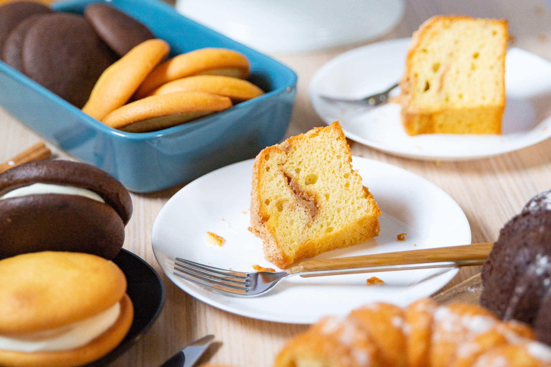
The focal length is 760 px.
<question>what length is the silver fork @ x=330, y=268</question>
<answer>Around 17.5cm.</answer>
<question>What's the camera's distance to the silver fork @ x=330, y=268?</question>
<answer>Around 42.6cm.</answer>
